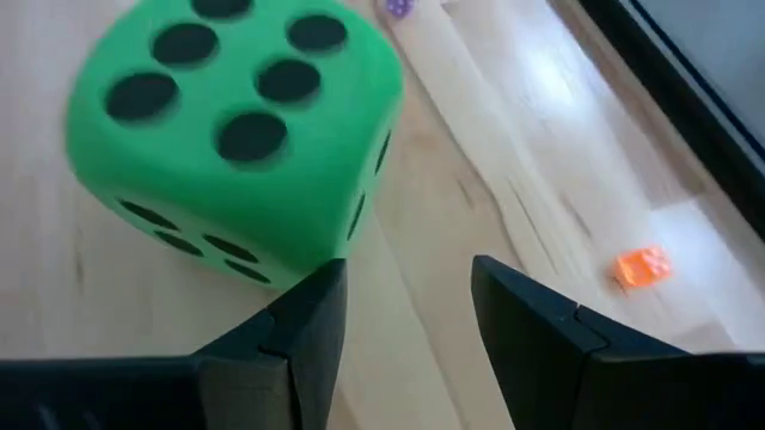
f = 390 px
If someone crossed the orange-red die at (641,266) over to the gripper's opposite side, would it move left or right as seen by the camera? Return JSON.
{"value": "left"}
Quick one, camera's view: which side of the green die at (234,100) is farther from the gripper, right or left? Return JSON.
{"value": "left"}
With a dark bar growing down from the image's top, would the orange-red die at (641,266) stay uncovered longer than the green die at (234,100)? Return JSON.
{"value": "yes"}
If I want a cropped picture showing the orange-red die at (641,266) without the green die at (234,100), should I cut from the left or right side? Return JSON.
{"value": "left"}
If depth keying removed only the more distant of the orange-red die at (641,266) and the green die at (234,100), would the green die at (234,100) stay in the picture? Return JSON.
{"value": "yes"}
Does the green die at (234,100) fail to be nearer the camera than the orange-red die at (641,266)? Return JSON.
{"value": "no"}
